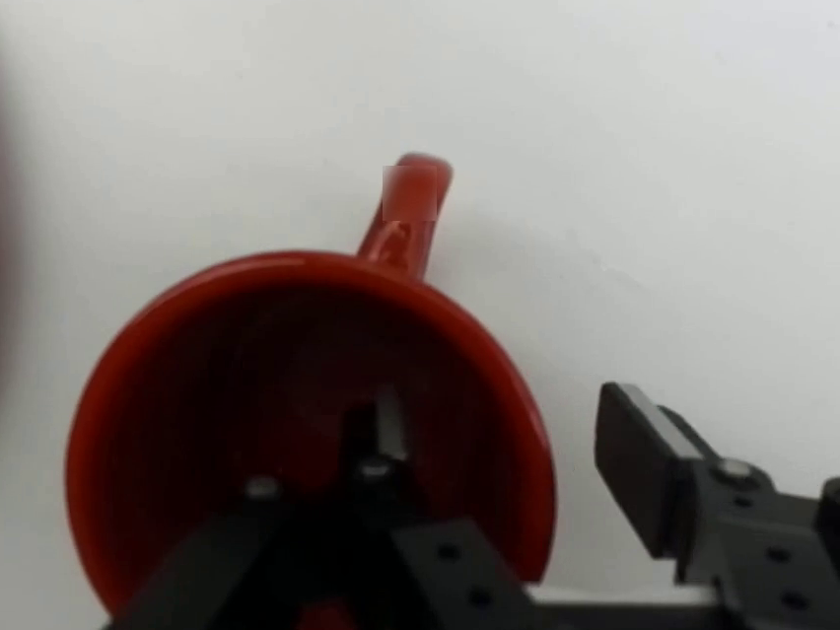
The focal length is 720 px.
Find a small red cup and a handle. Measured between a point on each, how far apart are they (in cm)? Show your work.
Small red cup: at (270, 345), depth ≈ 20.8 cm
Handle: at (419, 177), depth ≈ 19.1 cm
Difference across the image ≈ 6.1 cm
Depth difference = 20.8 − 19.1 = 1.7 cm
Total distance = √(difference across the image² + depth difference²) = √(6.1² + 1.7²) = 6.3 cm
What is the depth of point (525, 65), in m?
0.198
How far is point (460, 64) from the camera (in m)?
0.200
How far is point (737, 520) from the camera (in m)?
0.106
